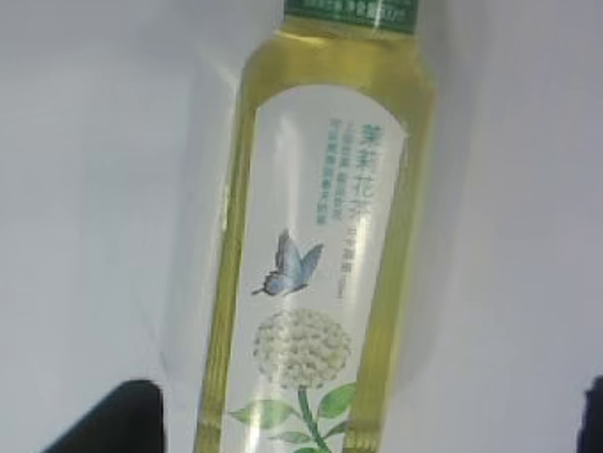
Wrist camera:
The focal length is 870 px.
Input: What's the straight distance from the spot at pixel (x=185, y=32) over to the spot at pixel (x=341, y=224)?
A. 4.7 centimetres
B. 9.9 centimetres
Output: B
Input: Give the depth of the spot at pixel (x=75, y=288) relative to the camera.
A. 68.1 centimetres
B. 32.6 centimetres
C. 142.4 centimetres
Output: B
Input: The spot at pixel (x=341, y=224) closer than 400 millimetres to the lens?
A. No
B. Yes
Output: B
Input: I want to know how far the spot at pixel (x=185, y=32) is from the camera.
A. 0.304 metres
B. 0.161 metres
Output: A
